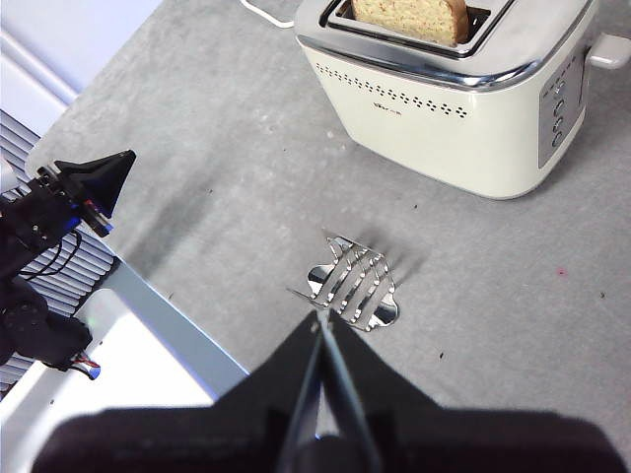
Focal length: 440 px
i need the depth for the toaster at 463,99
Give it in mm.
Answer:
Approx. 328 mm
Taking depth into account, what's the distance between the spot at 287,456 and the toaster at 463,99 in mm?
Answer:
Approx. 309 mm
How far away from the viewer does the spot at 252,223 sit in mm?
Answer:
Approx. 571 mm
